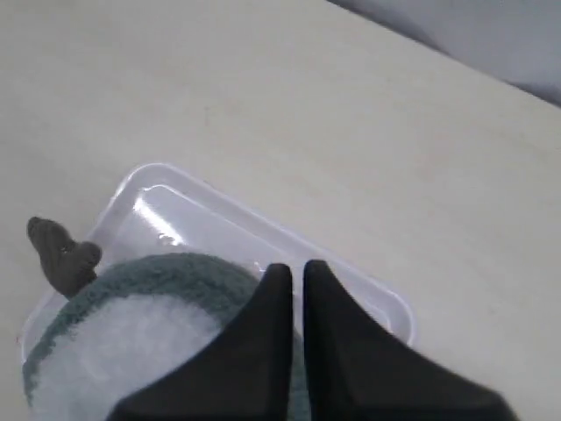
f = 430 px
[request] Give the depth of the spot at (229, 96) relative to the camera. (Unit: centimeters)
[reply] ~38.4 cm
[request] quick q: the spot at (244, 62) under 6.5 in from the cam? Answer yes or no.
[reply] no
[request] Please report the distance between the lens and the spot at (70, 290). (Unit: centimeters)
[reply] ~20.9 cm
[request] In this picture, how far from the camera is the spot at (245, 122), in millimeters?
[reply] ~379 mm
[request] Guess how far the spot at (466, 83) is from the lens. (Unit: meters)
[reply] ~0.384 m
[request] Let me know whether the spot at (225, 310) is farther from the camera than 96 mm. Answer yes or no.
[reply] yes
